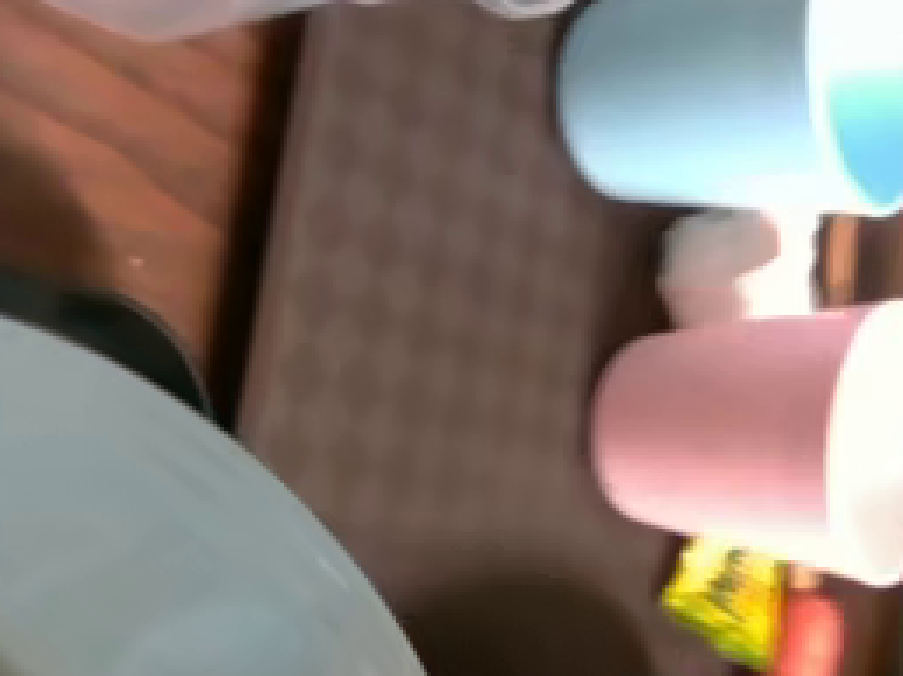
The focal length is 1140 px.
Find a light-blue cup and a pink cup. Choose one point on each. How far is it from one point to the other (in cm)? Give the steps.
Light-blue cup: at (757, 64), depth ≈ 26.5 cm
Pink cup: at (775, 422), depth ≈ 28.8 cm
Offset in the image plane ≈ 8.3 cm
Depth offset = 28.8 − 26.5 = 2.3 cm
Distance = √(offset in the image plane² + depth offset²) = √(8.3² + 2.3²) = 8.6 cm
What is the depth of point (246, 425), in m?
0.250
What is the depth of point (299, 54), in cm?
25.8
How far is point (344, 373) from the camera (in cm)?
27.2
